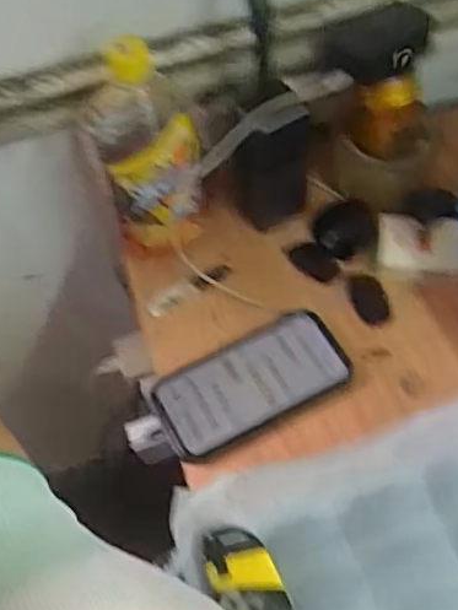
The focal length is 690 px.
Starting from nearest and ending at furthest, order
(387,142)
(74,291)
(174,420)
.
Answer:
(174,420) < (387,142) < (74,291)

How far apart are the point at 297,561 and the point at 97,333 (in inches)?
21.43

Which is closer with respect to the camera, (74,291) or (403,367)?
(403,367)

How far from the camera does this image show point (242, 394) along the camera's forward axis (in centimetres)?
57.0

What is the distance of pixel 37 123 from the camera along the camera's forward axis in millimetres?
615

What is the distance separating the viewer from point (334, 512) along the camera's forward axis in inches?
16.14

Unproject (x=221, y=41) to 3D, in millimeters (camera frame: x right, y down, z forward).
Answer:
(-5, -220, 611)

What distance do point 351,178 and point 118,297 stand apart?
328 millimetres

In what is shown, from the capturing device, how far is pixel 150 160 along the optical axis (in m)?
0.56

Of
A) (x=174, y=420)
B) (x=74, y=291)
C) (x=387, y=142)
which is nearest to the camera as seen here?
(x=174, y=420)

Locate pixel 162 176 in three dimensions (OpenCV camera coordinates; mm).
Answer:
(-54, -103, 582)

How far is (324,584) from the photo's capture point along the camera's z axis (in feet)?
1.29

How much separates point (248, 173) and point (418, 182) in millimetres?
161

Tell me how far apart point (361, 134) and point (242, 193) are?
0.12 meters

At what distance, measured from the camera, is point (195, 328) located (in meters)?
0.63

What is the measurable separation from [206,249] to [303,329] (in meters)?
0.13

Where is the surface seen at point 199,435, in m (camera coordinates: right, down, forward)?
(-0.024, 0.107, 0.557)

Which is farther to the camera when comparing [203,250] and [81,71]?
[203,250]

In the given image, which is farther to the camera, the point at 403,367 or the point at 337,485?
the point at 403,367

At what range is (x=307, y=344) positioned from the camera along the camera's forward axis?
593 millimetres

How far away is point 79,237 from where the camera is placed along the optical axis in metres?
0.76

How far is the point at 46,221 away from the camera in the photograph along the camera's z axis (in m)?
0.73

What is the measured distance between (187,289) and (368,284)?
166mm
